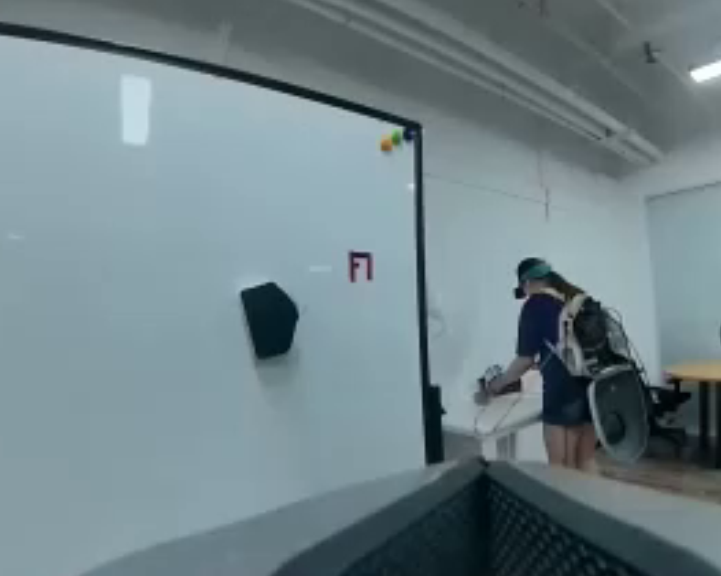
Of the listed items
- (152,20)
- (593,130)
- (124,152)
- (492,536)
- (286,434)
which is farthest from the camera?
(593,130)

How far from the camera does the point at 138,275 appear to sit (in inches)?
24.76

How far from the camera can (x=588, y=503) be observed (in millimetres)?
77

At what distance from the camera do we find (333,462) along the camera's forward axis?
2.470 ft

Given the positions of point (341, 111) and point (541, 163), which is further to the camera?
point (541, 163)

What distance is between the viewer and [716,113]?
2.697 m

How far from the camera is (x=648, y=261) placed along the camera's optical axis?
3317mm

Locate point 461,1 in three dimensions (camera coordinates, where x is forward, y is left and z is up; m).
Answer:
(2.353, -0.595, 1.931)

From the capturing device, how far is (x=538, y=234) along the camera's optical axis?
298.6cm

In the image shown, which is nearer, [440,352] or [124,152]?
[124,152]

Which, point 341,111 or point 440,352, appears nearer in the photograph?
point 341,111

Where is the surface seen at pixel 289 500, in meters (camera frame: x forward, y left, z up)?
(0.708, 0.136, -0.371)

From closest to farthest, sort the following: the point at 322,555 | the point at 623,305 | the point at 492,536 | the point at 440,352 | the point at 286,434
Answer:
1. the point at 322,555
2. the point at 492,536
3. the point at 286,434
4. the point at 440,352
5. the point at 623,305

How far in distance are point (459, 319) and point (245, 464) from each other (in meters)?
2.074

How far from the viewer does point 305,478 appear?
28.58 inches

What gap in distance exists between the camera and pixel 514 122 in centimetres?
296.0

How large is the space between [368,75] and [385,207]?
1926mm

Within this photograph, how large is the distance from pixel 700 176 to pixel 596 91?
1.303 meters

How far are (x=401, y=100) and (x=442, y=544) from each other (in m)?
2.732

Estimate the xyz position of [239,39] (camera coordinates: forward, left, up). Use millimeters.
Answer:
(2039, 698, 1299)

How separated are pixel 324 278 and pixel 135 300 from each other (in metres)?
0.317

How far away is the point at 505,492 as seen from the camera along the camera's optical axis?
0.304ft

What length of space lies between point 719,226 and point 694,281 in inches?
22.03
